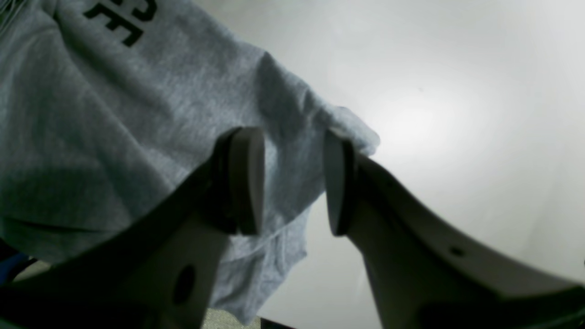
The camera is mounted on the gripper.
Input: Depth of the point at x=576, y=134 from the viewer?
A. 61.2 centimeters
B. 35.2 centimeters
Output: B. 35.2 centimeters
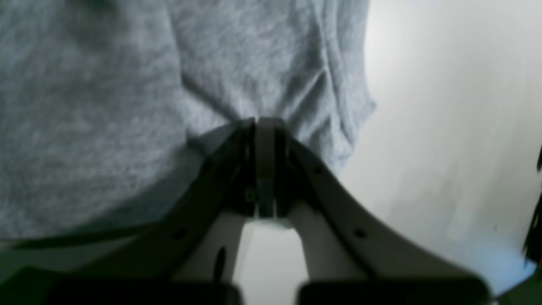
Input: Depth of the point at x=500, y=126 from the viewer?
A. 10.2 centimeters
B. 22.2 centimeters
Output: B. 22.2 centimeters
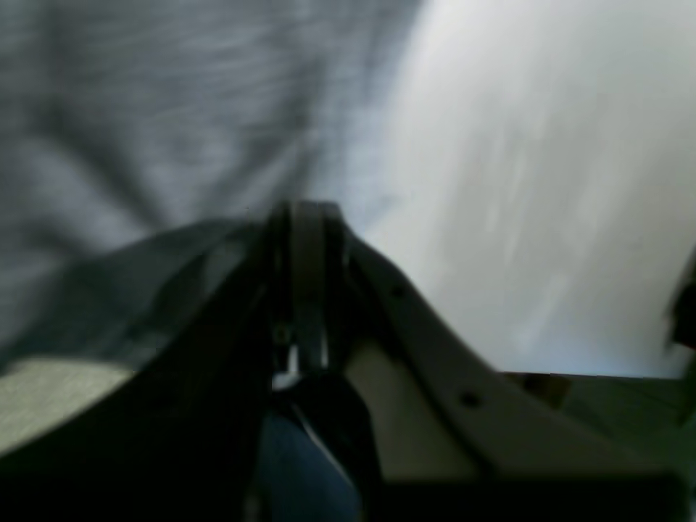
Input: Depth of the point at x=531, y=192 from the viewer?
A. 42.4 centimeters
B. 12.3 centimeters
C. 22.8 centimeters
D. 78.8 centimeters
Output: C. 22.8 centimeters
